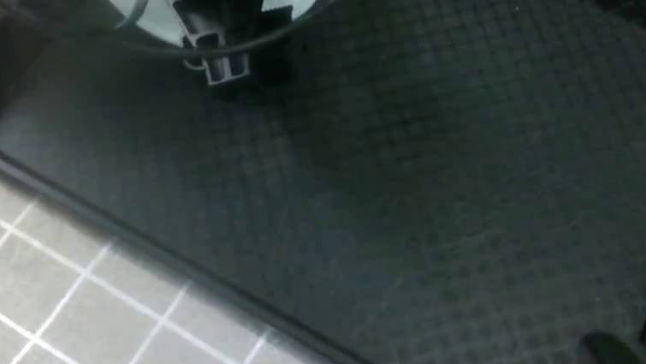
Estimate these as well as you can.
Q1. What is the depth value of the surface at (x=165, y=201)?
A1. Seen from the camera, the surface at (x=165, y=201) lies at a depth of 42 centimeters.

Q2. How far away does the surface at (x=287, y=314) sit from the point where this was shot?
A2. The z-distance from the camera to the surface at (x=287, y=314) is 39 centimeters.

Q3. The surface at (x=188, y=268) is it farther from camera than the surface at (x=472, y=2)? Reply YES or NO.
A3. NO

